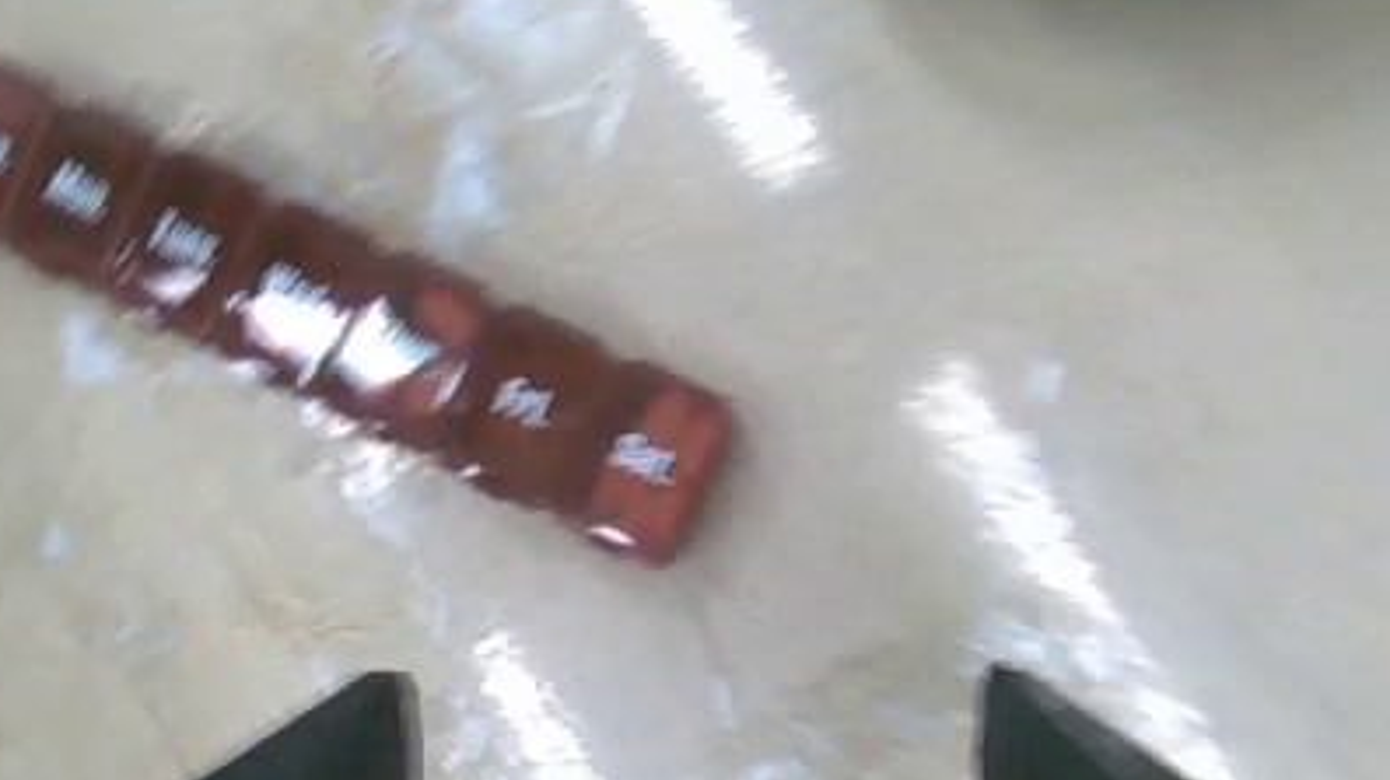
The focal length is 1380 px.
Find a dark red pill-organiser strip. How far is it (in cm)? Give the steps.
Location: (516, 400)
Endpoints: (284, 386), (357, 231)
Size in the image = √((357 - 284)² + (386 - 231)²) = 171 px
Physical size ≈ 3.8 cm
Distance from the camera = focal length × physical size / size in the image = 1380 × 3.8 / 171 = 30.7 cm
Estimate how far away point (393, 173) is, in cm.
32.1
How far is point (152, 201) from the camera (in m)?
0.304
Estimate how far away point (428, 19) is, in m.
0.320
